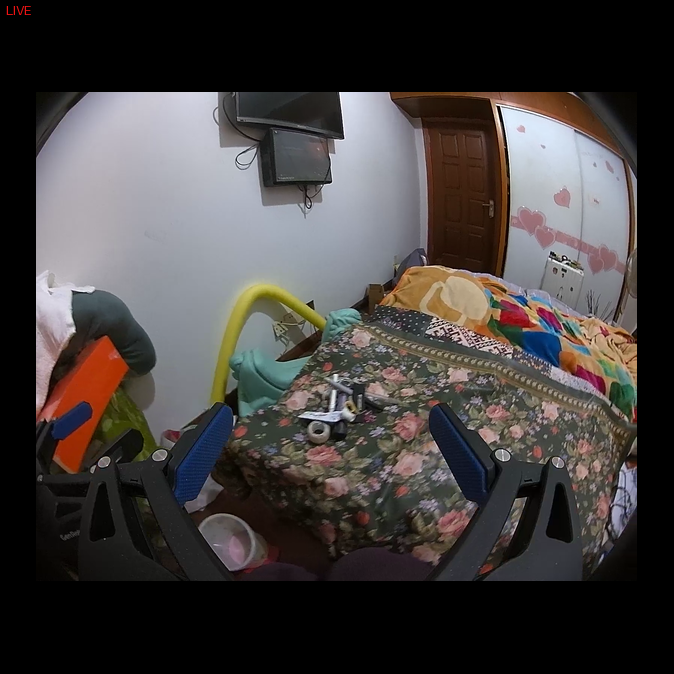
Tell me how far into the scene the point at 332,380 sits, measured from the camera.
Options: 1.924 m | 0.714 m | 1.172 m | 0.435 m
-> 0.435 m
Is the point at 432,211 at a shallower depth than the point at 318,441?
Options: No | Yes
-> No
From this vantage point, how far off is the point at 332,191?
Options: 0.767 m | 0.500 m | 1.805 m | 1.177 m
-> 1.177 m
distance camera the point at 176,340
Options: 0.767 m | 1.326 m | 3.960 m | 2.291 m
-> 0.767 m
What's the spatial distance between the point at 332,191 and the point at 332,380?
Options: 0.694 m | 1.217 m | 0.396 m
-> 1.217 m
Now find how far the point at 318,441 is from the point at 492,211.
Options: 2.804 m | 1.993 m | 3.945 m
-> 2.804 m
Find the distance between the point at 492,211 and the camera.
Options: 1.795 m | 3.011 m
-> 1.795 m
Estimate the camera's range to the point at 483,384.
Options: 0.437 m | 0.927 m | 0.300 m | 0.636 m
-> 0.437 m
